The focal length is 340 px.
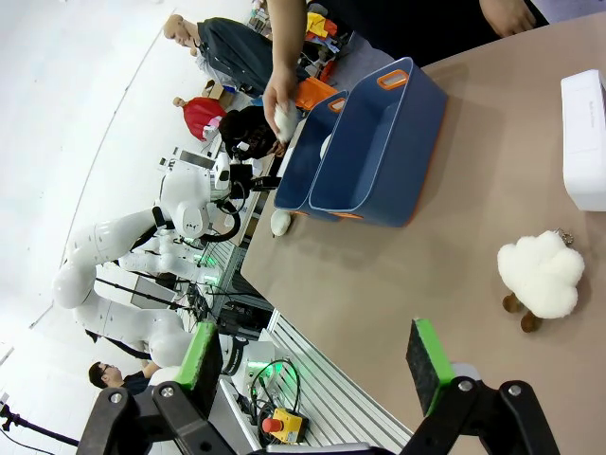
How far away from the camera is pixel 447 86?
1.746 feet

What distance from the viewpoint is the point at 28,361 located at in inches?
127.32

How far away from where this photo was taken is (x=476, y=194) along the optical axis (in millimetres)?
412

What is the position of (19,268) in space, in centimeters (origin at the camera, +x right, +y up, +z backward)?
(-383.1, -46.5, -346.5)

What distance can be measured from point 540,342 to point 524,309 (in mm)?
43

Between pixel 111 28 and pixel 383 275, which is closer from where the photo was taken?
pixel 383 275

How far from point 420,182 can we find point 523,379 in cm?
33.0

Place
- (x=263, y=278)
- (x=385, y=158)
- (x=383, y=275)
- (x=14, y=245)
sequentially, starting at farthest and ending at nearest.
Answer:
(x=14, y=245) → (x=263, y=278) → (x=383, y=275) → (x=385, y=158)

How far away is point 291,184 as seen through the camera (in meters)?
0.81

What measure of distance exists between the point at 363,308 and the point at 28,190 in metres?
4.72

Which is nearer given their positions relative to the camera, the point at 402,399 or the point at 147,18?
the point at 402,399

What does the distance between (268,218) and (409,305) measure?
737mm

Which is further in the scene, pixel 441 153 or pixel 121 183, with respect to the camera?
pixel 121 183

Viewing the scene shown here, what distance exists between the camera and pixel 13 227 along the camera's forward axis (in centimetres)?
336.9

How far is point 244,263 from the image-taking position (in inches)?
46.04

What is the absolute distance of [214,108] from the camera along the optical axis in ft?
14.65

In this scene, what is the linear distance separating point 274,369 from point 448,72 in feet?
3.06

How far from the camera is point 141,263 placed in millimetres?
1785

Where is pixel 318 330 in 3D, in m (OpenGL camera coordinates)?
(0.029, -0.182, -0.634)

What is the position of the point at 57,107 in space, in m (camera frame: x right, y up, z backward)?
(-3.216, 1.652, -3.435)

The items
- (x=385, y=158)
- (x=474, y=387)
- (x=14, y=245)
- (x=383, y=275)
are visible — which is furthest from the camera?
(x=14, y=245)

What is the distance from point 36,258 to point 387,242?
4.79m

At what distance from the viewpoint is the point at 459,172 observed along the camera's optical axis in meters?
0.45
